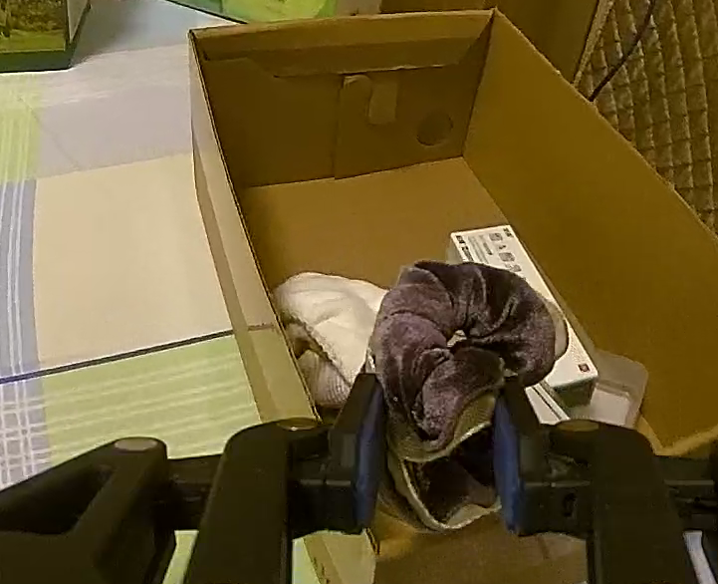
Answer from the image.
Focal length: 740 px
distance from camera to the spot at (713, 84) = 73.8 cm
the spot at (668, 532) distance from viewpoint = 7.3 cm
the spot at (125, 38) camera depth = 64.5 cm
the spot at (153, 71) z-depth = 61.2 cm
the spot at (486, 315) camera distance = 16.4 cm
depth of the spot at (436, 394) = 14.4 cm
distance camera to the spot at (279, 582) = 7.0 cm
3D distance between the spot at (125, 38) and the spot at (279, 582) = 66.7 cm
